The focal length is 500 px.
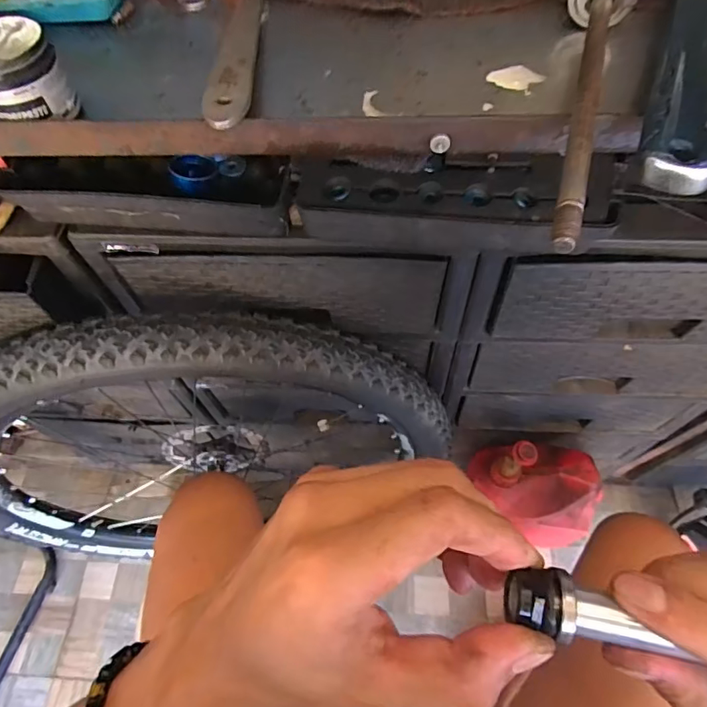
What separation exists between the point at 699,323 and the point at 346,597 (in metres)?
0.500

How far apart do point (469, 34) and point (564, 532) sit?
0.754 m

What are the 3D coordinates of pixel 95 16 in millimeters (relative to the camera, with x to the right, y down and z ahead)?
(-194, -253, 369)

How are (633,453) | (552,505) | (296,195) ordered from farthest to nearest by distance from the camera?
(633,453)
(552,505)
(296,195)

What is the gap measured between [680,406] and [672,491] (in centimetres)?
46.4

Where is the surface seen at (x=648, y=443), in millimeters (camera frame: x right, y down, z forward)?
(492, 149, 834)

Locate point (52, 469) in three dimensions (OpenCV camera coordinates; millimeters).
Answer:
(-717, 276, 1194)

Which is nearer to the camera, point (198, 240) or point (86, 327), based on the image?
point (198, 240)

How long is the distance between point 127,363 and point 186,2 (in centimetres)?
30.8

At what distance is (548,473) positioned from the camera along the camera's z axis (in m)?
0.780

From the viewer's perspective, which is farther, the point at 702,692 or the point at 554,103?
the point at 554,103

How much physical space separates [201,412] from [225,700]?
650mm

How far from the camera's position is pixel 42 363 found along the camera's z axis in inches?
18.18

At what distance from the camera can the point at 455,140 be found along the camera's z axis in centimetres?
30.0

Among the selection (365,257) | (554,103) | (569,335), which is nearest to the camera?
(554,103)

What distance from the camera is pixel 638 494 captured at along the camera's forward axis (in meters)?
1.078

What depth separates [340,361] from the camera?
1.698 feet

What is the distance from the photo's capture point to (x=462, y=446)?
885 millimetres

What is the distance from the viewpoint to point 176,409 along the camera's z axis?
0.784m

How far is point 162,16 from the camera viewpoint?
1.270 ft

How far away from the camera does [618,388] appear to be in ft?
2.188

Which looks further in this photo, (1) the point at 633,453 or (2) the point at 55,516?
(1) the point at 633,453

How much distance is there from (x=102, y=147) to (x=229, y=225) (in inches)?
4.52
